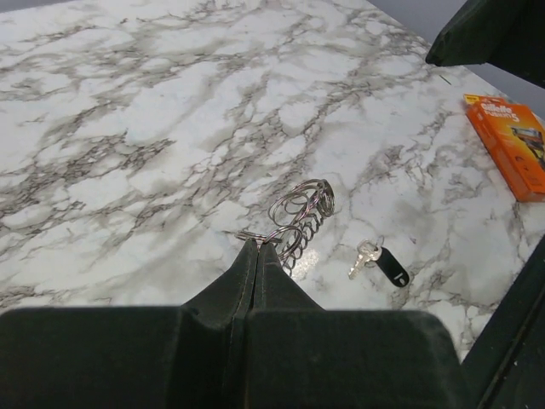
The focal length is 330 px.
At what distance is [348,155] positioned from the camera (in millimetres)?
437

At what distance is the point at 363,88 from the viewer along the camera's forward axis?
52.6cm

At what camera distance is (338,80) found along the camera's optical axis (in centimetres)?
52.5

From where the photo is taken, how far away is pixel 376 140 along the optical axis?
465mm

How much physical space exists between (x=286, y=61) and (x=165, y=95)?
0.667 feet

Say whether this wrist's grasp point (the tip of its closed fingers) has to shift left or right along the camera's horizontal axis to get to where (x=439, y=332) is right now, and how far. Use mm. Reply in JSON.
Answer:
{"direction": "right", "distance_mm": 23}

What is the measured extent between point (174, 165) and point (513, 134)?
48.9 centimetres

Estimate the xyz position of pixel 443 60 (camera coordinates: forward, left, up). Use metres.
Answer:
(0.143, -0.073, 0.064)

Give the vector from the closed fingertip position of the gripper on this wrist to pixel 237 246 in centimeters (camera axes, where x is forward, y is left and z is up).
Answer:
(18.7, 3.1, -1.9)

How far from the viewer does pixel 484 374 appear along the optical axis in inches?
12.38

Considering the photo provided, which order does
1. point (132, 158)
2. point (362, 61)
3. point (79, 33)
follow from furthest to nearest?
point (362, 61)
point (79, 33)
point (132, 158)

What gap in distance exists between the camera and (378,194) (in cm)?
41.0

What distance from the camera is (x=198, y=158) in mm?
388

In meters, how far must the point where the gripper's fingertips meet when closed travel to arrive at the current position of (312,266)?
0.199

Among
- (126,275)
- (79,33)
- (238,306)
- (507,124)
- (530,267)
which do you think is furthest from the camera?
(507,124)

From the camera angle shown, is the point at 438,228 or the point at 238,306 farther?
the point at 438,228

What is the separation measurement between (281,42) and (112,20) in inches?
10.34

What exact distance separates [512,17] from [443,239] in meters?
0.275

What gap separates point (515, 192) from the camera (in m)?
0.454

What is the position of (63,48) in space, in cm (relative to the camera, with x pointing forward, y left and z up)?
(44.7, 28.6, 21.6)

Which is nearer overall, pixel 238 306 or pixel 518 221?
pixel 238 306

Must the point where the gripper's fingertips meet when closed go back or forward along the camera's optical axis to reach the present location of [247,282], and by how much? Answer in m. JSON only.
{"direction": "back", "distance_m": 0.051}

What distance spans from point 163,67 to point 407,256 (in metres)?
0.403

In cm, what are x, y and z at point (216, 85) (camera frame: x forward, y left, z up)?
(46.4, 8.1, 17.1)

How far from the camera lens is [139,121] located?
40.2 centimetres
